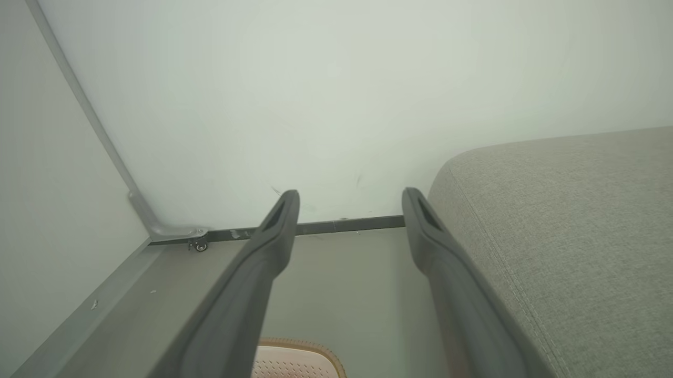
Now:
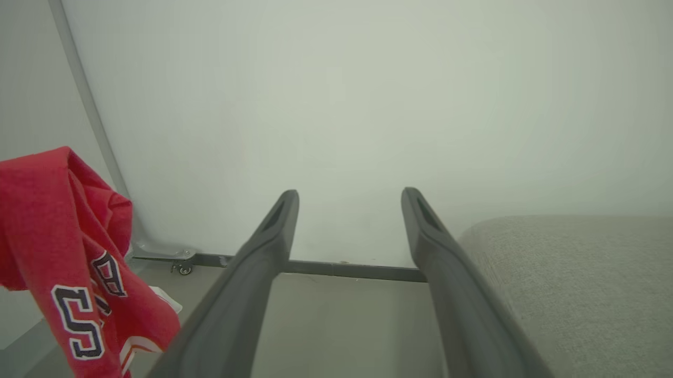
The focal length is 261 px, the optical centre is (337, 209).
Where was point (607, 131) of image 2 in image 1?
[563, 61]
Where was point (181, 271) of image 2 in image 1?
[197, 248]
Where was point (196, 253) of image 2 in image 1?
[209, 230]
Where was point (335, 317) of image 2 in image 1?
[342, 265]
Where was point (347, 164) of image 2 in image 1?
[334, 125]
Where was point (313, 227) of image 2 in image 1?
[311, 190]
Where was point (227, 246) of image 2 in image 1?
[236, 220]
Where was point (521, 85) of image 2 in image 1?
[481, 28]
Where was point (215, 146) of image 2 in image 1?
[210, 127]
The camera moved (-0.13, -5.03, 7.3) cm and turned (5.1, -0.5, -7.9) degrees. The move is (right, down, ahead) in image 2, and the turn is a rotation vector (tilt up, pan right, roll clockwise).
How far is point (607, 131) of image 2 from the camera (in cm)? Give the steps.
Same point in image 1: (563, 61)
Lens distortion: too large to triangulate
Depth ≈ 50.2 cm
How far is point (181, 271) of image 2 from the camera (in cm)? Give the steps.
Same point in image 1: (197, 248)
Lens distortion: small
Without the rotation = (197, 248) rotated by (-5.1, 0.5, 7.9) degrees = (192, 252)
Shift in y = 252 - 271 = -19 px
Pixels from centre = 252 - 209 = 43 px
Depth = (focal length × move down - pixels from centre × move ahead) / shift = (261 × (-5.03) - 43 × 7.3) / (-19) = (-1312.83 - 313.9) / (-19) = -1626.73 / (-19) = 85.6 cm
